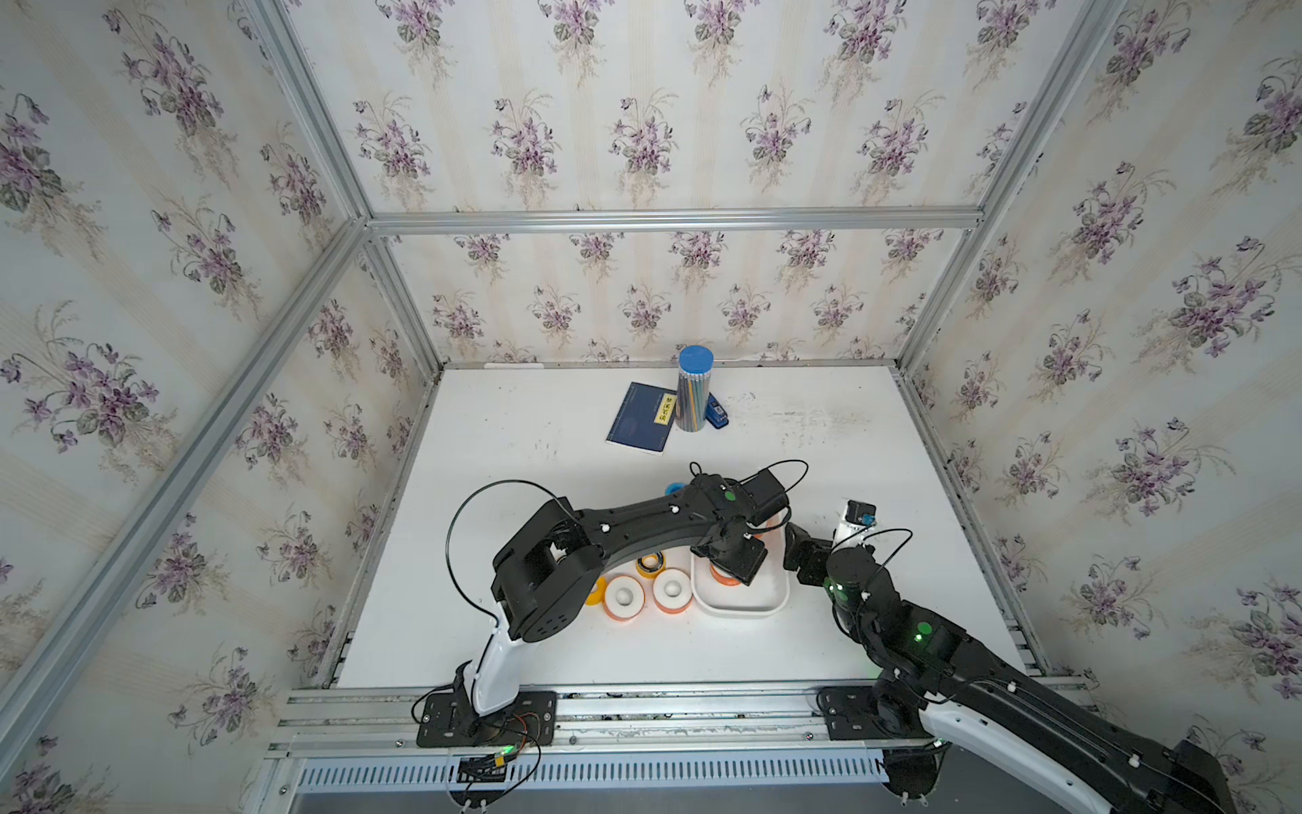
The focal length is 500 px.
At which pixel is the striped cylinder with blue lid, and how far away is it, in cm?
(694, 391), 100.3 cm
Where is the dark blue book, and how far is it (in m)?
(643, 421), 1.112 m
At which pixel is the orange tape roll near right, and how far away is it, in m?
(673, 586), 0.874 m
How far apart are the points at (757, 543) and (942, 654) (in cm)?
27.6
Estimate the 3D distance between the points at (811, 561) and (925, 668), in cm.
19.2
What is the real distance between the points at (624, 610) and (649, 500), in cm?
34.1
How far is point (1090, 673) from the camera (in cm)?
77.7
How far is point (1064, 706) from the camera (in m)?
0.498
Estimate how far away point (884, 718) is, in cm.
67.2
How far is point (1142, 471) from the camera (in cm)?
71.5
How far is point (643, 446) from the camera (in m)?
1.064
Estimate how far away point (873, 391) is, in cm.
119.0
